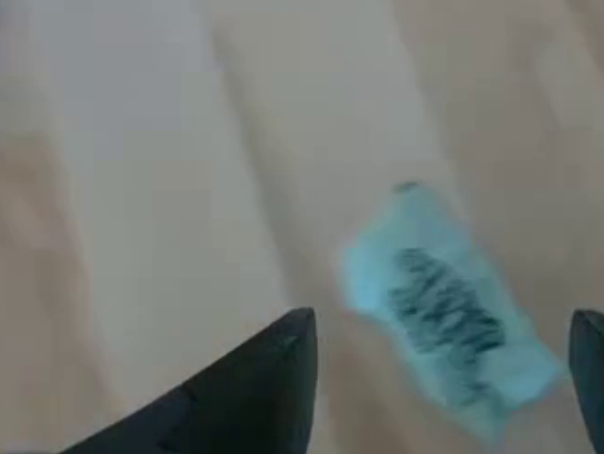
The spot at pixel (x=292, y=340) and the spot at pixel (x=35, y=306): how much farther off is the second one?
=> approx. 52 mm
Depth estimate for the spot at pixel (x=276, y=236), please.
=> approx. 141 mm
What's the 3D distance the spot at pixel (x=92, y=195) to the spot at pixel (x=276, y=236)?
=> approx. 45 mm
What's the depth of the spot at pixel (x=195, y=438) in this frame?
=> approx. 64 mm
